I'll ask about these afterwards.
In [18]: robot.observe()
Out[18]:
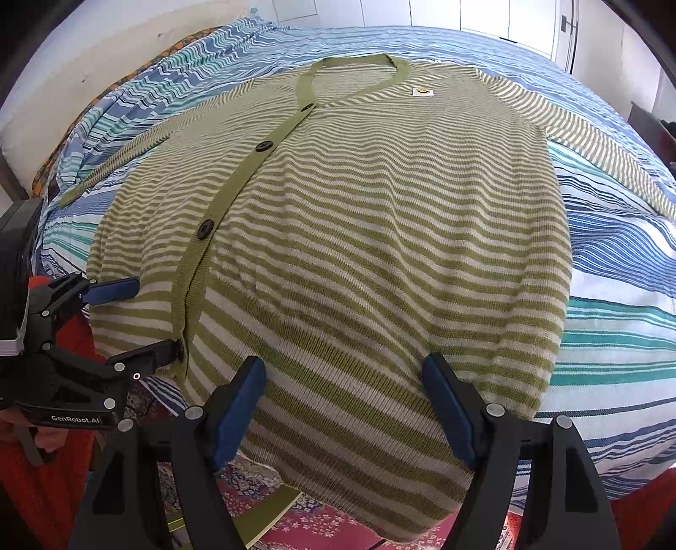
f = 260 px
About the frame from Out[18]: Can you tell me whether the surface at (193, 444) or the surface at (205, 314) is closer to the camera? The surface at (193, 444).
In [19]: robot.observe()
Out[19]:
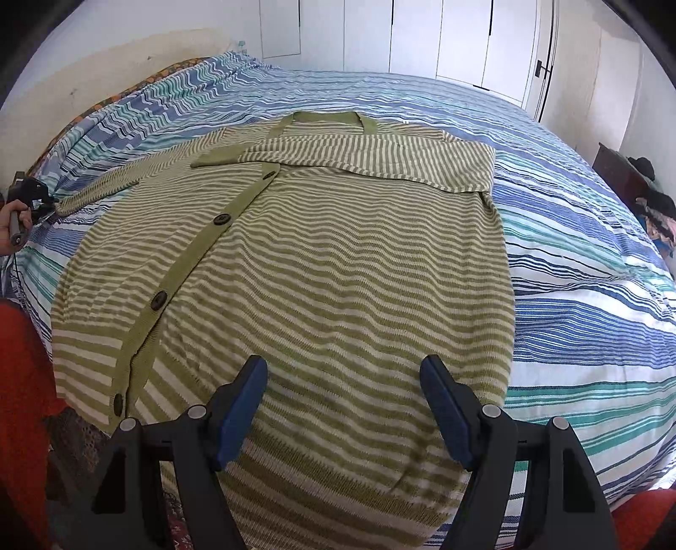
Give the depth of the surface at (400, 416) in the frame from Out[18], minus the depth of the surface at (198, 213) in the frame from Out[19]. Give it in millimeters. -107 mm.
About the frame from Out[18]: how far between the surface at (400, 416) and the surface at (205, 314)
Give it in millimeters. 106 mm.
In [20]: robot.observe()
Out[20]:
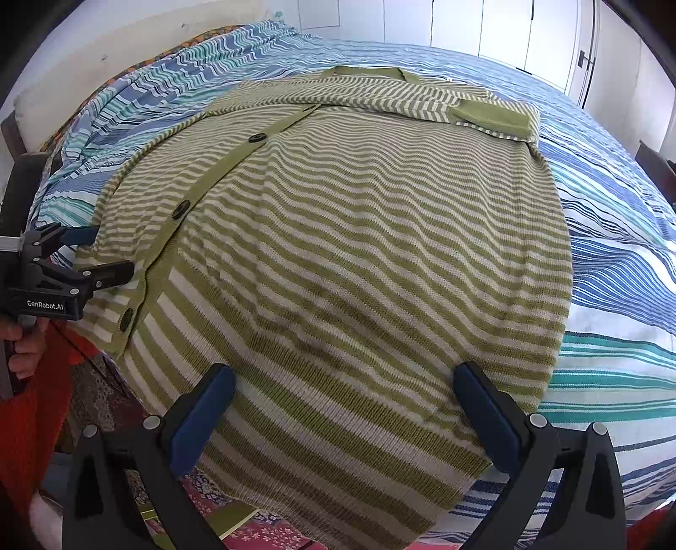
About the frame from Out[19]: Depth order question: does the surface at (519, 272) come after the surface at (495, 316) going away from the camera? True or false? True.
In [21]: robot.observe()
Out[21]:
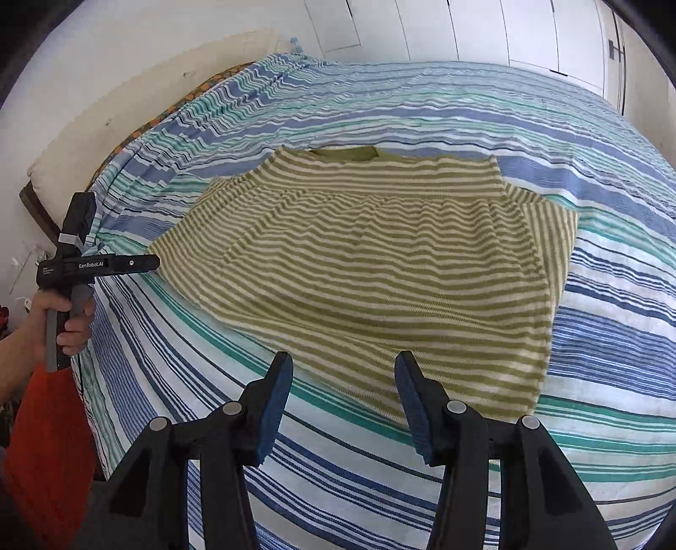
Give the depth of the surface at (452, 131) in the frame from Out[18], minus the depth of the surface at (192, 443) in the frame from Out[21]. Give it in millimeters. 101 mm.
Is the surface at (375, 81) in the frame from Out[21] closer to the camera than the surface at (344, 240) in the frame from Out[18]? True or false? False.
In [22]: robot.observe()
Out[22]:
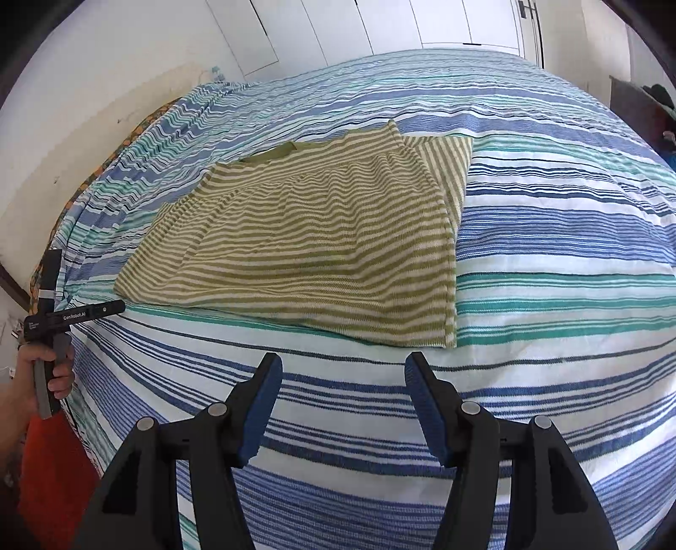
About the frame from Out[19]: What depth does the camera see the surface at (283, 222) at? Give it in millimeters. 182 mm.
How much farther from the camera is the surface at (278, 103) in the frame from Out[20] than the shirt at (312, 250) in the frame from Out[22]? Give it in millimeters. 47 mm.
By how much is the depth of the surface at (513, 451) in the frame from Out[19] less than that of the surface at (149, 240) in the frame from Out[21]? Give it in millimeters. 330 mm.
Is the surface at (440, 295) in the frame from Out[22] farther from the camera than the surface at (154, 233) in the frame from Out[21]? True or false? False.
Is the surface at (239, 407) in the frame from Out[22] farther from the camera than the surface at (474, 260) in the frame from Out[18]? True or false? False.
